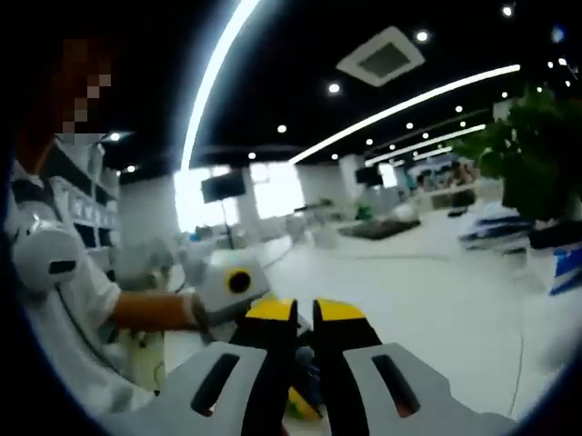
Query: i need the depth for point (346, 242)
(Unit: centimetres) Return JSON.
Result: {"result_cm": 72.2}
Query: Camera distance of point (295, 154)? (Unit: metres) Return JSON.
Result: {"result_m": 5.593}
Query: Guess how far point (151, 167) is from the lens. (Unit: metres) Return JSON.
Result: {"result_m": 3.428}
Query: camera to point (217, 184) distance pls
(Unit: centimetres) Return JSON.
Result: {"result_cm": 228.2}
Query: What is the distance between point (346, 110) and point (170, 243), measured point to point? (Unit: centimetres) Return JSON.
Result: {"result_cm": 473.9}
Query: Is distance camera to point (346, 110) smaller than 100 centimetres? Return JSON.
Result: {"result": false}
